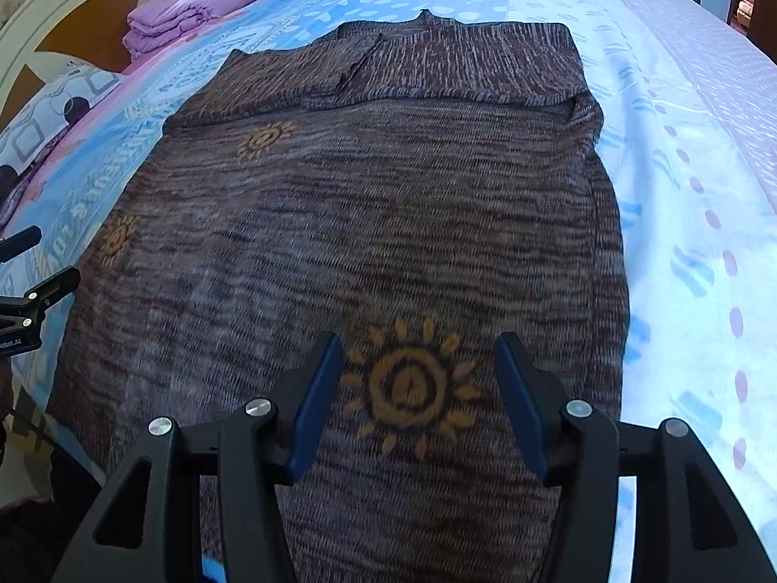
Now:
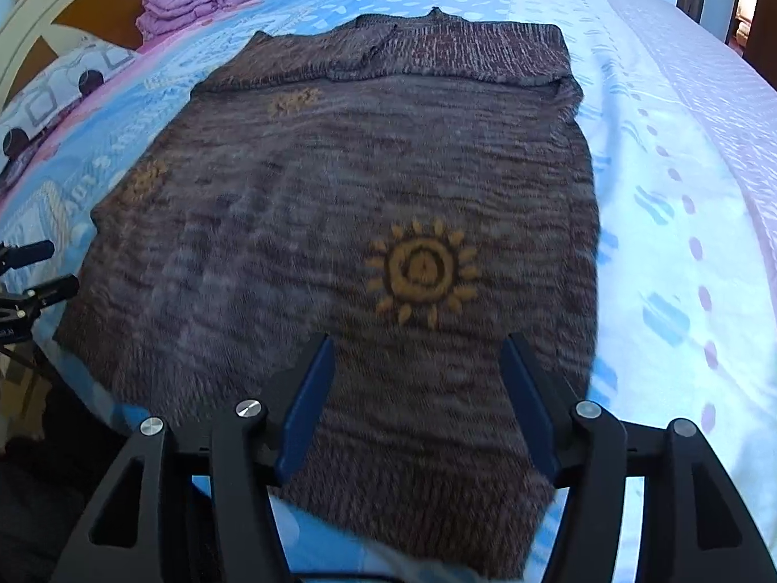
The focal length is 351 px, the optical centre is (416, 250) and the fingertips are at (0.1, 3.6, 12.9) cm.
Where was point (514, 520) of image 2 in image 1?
out of view
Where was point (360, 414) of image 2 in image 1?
[346, 542]
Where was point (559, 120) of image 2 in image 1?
[578, 157]
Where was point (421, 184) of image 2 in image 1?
[406, 263]
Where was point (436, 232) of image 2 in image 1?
[425, 338]
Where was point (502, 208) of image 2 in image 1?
[508, 296]
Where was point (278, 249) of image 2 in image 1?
[242, 354]
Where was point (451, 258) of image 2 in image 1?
[443, 373]
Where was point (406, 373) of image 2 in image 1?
[393, 505]
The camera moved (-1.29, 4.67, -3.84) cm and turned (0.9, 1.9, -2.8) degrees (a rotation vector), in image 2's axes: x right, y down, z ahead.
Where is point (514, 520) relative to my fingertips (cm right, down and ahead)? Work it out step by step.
Match in image 1: out of view, so can't triangulate
Estimated depth ≈ 10.5 cm
Right of the camera ≈ 3.9 cm
Down from the camera ≈ 10.8 cm
Offset = (right, down, depth) - fingertips = (3.9, 10.8, 10.5) - (0.1, 3.6, 12.9) = (3.8, 7.2, -2.4) cm
Is that point where the fingertips would close? no
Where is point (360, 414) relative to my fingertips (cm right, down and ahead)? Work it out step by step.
Match in image 1: (346, 542)
Lens distortion: too large to triangulate
Estimated depth ≈ 13.6 cm
Right of the camera ≈ -2.4 cm
Down from the camera ≈ 6.9 cm
Offset = (right, down, depth) - fingertips = (-2.4, 6.9, 13.6) - (0.1, 3.6, 12.9) = (-2.5, 3.3, 0.7) cm
Is that point where the fingertips would close? no
